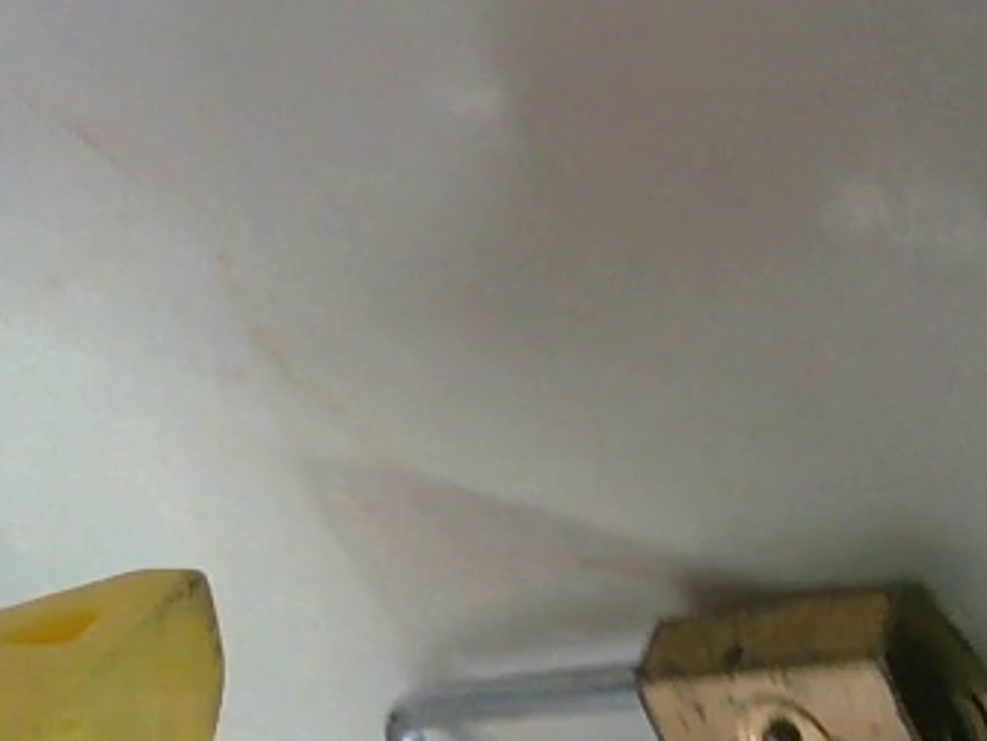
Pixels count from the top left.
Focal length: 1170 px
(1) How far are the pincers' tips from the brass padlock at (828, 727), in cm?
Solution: Around 1.9 centimetres.
